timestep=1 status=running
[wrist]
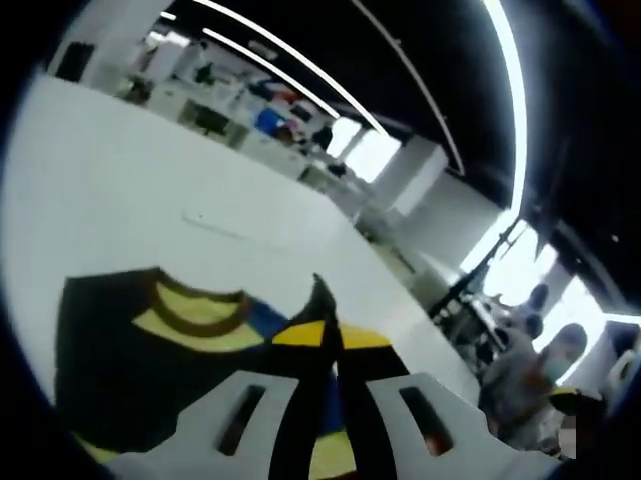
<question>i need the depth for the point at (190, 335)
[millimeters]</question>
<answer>166</answer>
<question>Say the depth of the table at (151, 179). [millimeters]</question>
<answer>294</answer>
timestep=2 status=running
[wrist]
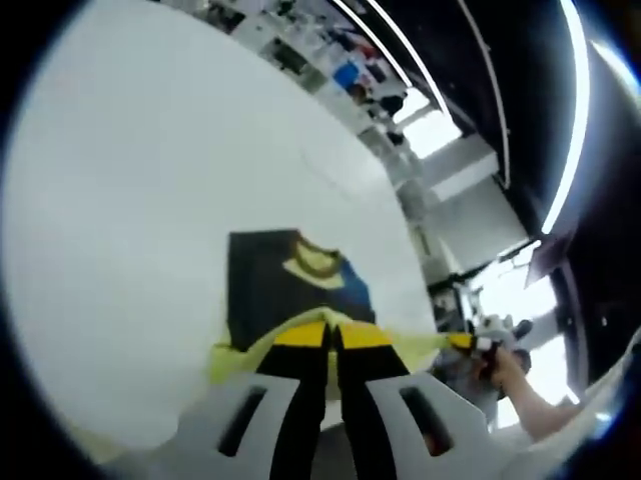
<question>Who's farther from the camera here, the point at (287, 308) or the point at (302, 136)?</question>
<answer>point at (302, 136)</answer>
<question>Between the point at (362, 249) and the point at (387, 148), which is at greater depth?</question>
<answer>point at (387, 148)</answer>
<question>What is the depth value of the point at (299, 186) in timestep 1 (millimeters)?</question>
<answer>1003</answer>
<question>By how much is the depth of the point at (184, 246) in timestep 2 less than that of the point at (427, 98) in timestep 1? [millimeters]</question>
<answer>2292</answer>
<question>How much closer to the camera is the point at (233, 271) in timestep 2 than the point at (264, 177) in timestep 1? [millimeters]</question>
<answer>513</answer>
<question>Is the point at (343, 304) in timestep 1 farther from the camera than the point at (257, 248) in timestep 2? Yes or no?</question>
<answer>Yes</answer>
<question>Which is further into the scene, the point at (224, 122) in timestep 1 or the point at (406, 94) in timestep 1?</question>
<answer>point at (406, 94) in timestep 1</answer>
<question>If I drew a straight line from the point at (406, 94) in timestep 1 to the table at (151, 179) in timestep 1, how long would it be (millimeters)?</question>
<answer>4402</answer>
